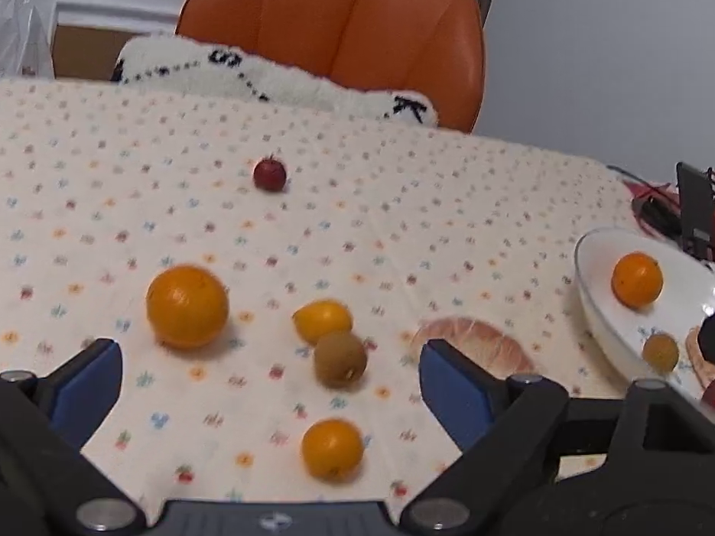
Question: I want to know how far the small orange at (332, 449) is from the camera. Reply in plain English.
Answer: About 20.9 cm from the camera.

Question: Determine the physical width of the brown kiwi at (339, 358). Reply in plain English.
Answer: About 2.4 cm across.

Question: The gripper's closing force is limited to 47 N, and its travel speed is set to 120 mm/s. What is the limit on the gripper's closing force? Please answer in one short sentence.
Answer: The gripper's closing force is limited to 47 N.

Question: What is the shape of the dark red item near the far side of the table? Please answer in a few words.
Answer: Small and round

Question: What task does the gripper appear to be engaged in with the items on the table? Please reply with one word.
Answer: Sorting

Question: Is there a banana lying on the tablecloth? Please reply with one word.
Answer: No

